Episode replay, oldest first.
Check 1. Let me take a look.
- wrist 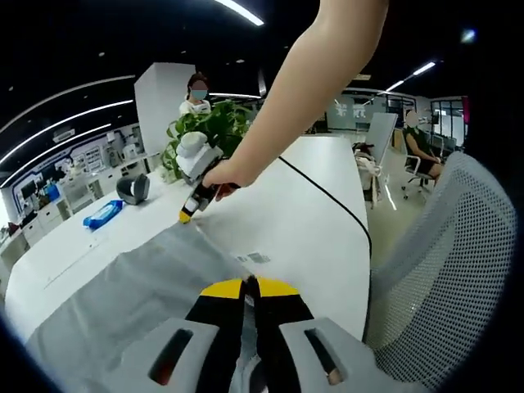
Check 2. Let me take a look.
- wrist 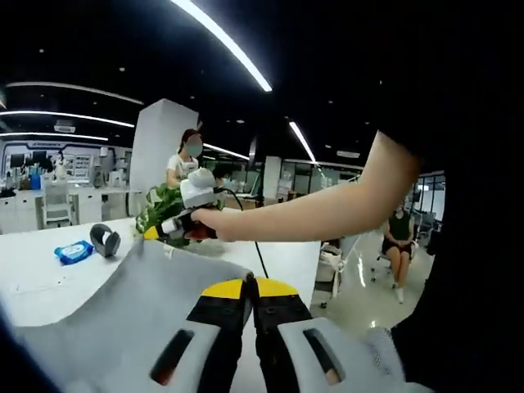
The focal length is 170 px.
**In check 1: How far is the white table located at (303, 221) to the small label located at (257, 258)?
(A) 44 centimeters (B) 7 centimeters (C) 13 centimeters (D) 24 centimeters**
(C)

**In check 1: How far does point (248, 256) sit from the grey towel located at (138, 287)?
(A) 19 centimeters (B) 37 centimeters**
(A)

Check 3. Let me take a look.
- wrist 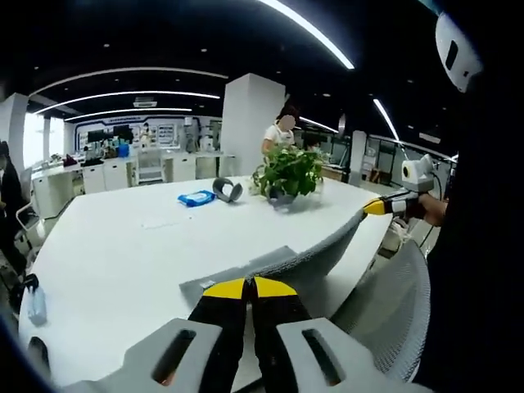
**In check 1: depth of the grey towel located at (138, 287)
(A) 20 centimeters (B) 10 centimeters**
(A)

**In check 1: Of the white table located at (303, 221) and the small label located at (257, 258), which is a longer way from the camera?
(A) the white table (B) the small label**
(A)

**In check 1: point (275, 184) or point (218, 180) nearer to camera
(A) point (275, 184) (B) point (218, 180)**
(B)

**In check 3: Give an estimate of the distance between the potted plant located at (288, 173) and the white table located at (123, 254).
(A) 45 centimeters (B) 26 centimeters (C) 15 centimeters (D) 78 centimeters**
(D)

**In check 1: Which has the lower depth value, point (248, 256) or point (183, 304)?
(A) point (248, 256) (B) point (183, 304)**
(B)

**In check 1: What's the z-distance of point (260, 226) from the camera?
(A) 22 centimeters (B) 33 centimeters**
(B)

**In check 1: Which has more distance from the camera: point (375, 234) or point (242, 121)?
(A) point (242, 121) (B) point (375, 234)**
(B)

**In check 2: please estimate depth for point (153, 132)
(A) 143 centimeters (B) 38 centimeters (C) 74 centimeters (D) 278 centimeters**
(D)

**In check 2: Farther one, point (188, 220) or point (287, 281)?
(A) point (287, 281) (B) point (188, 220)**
(A)

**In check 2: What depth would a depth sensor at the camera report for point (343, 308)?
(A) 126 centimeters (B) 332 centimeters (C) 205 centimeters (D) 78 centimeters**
(A)

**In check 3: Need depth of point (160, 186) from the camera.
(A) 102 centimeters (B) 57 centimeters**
(A)

